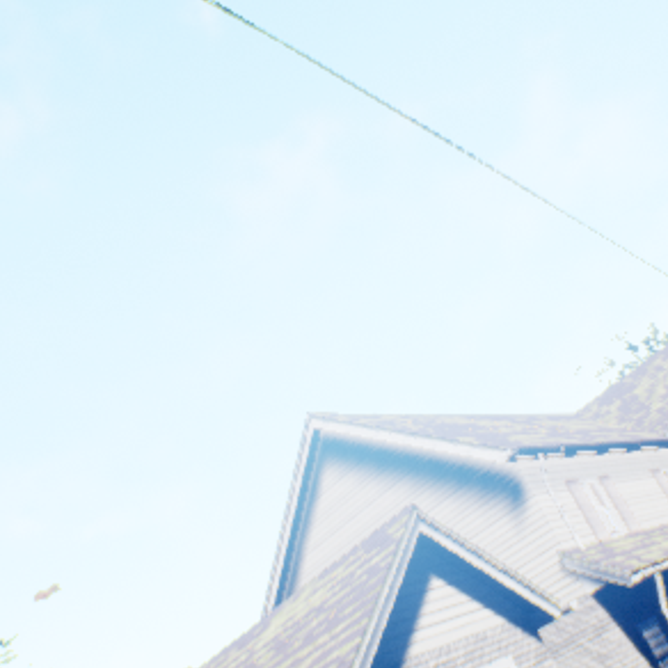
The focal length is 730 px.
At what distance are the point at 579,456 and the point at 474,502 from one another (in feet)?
11.4

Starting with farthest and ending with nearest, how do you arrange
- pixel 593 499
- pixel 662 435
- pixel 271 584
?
pixel 662 435
pixel 271 584
pixel 593 499

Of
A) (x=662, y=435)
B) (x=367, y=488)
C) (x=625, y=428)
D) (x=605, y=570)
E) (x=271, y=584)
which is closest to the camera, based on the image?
(x=605, y=570)

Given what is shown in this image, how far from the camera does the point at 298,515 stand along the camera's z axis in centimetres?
2219

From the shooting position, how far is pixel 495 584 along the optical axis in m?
13.5

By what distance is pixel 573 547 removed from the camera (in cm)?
1609

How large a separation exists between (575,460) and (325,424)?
6975 millimetres

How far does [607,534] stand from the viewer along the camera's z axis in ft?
56.1

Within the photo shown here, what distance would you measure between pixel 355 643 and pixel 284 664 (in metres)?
2.47

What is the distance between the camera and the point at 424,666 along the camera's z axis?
11.5 m

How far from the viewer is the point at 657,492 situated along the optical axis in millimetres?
20487

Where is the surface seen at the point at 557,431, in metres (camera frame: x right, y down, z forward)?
(7.08, 3.11, 22.46)

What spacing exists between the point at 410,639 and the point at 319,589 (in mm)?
2575

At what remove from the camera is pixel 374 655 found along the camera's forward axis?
36.4ft

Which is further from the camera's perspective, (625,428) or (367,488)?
(625,428)

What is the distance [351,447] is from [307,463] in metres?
1.50

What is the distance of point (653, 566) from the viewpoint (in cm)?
1527

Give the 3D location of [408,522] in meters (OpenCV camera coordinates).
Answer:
(1.32, 3.25, 12.46)

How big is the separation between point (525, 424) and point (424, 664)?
45.8 feet

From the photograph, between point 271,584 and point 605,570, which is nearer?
point 605,570

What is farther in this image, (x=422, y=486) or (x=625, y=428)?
(x=625, y=428)

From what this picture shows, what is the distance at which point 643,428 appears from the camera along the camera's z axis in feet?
84.9

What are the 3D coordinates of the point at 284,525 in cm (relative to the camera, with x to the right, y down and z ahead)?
(-135, 570, 2191)
